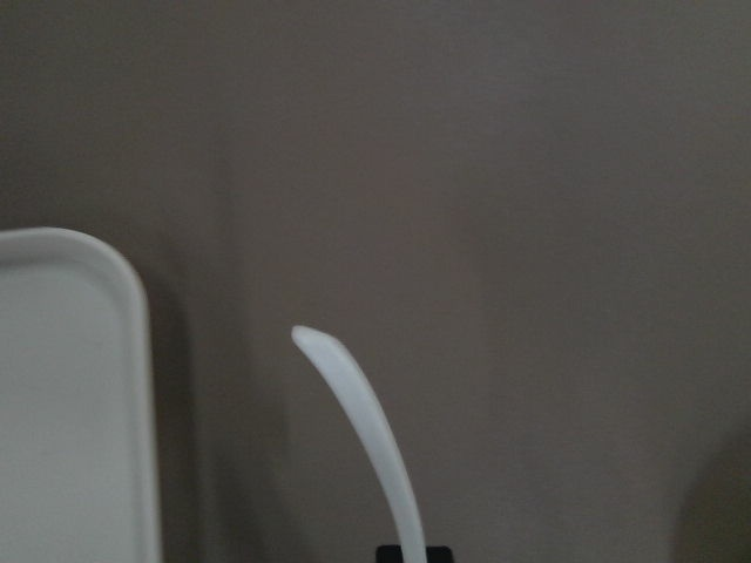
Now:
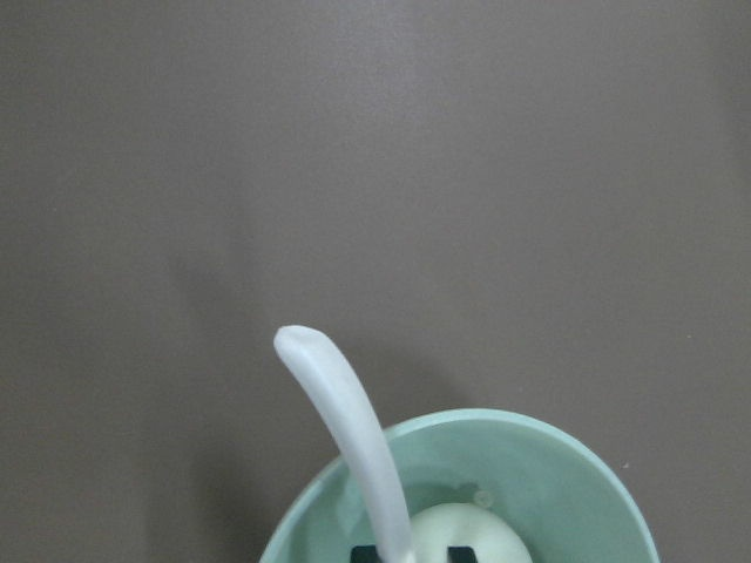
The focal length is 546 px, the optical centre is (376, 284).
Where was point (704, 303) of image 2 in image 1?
out of view
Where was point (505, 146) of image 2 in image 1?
out of view
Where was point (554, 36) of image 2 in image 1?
out of view
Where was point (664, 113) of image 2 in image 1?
out of view
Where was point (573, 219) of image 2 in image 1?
out of view
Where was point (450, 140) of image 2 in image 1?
out of view
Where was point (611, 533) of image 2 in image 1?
out of view
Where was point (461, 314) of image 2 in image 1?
out of view
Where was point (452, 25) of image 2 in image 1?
out of view
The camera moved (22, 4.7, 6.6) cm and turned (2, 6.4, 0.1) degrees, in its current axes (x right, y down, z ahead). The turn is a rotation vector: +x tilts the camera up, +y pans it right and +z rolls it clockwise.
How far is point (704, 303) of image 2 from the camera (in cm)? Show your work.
In image 1: out of view, so can't triangulate
Depth by eye ≈ 26.4 cm
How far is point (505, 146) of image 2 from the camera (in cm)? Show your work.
In image 1: out of view, so can't triangulate
Depth by eye ≈ 24.5 cm
